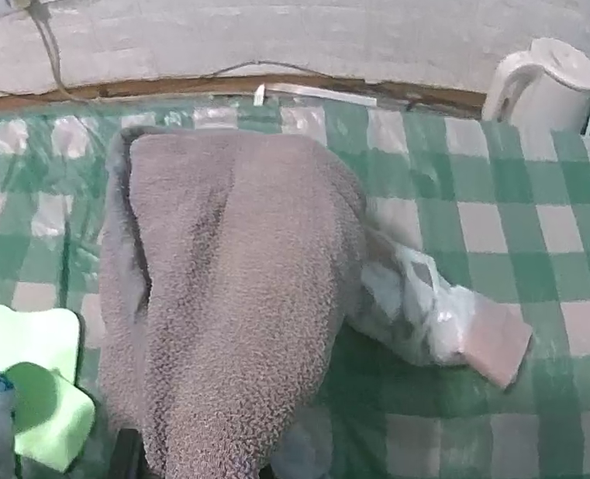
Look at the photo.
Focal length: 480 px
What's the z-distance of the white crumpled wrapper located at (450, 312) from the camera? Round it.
About 0.22m
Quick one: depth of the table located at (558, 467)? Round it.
About 0.21m
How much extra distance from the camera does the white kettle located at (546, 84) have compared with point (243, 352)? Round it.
About 0.51m
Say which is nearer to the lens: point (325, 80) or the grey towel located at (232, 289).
The grey towel located at (232, 289)
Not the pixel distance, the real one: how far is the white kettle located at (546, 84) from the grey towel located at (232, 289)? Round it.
About 0.68m
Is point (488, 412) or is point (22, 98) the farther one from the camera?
Point (22, 98)
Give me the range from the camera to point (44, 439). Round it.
About 0.21m
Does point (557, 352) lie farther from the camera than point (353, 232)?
Yes
